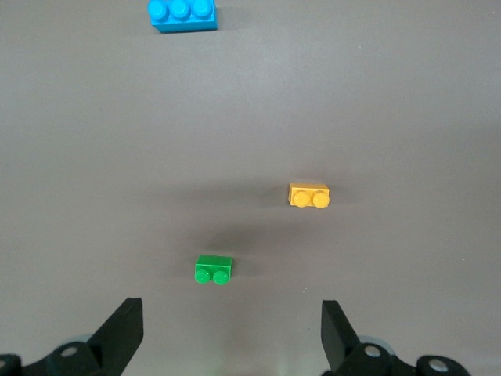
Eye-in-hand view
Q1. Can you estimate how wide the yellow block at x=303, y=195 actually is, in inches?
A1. approx. 1.5 in

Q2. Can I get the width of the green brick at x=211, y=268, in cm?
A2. approx. 4.3 cm

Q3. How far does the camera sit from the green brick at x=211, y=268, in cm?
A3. approx. 53.1 cm

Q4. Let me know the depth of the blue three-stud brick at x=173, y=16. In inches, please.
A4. approx. 17.2 in

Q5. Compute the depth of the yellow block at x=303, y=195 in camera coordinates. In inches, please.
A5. approx. 19.4 in

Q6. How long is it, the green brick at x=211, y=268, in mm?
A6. approx. 62 mm

